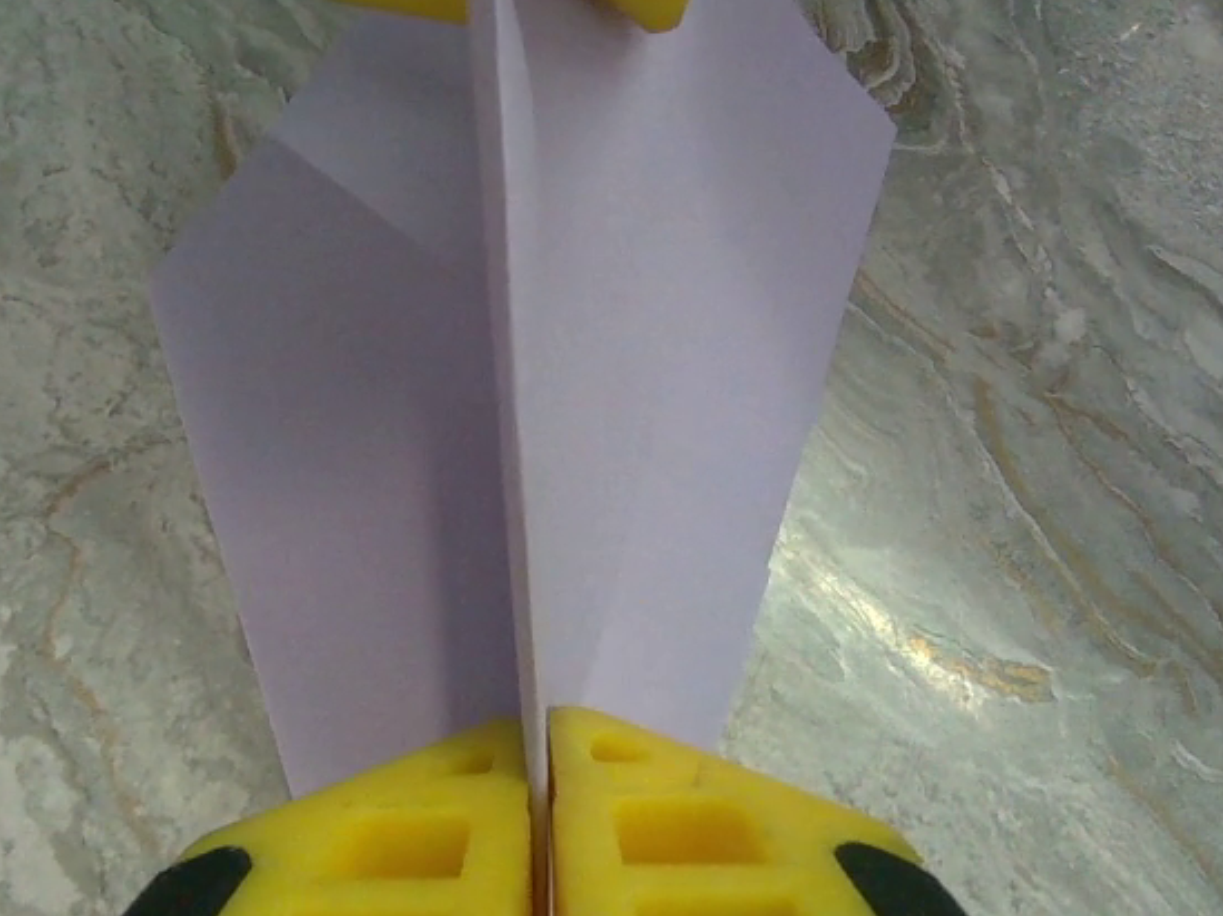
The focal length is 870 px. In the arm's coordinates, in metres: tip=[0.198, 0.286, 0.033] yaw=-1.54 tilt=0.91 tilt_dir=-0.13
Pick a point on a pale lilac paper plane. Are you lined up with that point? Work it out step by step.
Pale lilac paper plane: at (549, 527)
Spot straight below the gripper: (516, 770)
Gap right in the image: about 0.001 m
Gap up in the image: about 0.026 m
Image right, in the arm's axes = (cos(yaw), sin(yaw)) = (cos(-1.54), sin(-1.54)) = (0.031, -1.000)
Image up, in the arm's axes = (-sin(yaw), cos(yaw)) = (1.000, 0.031)
Move = gap right * image right + gap up * image up = 0.001 * (0.031, -1.000) + 0.026 * (1.000, 0.031) = (0.026, 0.000) m
New position = tip + move = (0.198, 0.286) + (0.026, 0.000) = (0.224, 0.286) m
Length of the move = sqrt(0.026^2 + 0.000^2) = 0.026 m
Lined up (within 0.02 m)? 0.026 >= 0.02, so no
